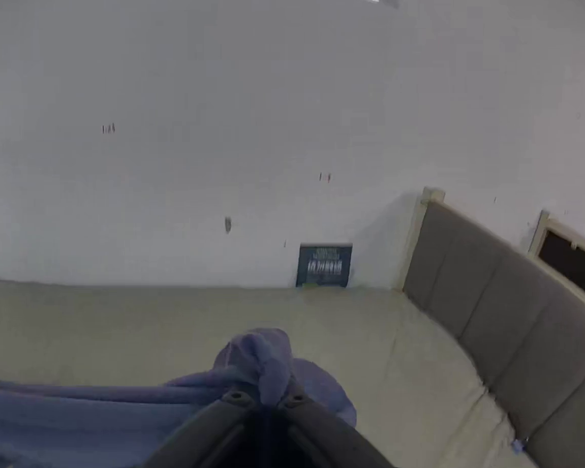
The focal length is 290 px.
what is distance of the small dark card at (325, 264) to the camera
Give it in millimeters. about 931 millimeters
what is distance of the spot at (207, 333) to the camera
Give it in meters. about 0.628 meters
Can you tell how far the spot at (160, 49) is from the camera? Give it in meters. about 0.595 meters
